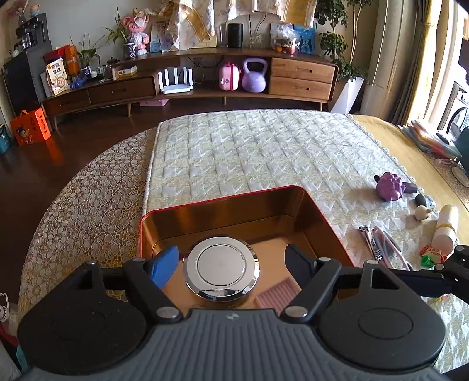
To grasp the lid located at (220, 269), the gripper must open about 0.07 metres.
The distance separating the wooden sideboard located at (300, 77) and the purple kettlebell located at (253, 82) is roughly 0.35 metres.
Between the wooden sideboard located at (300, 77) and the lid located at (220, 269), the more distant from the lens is the wooden sideboard.
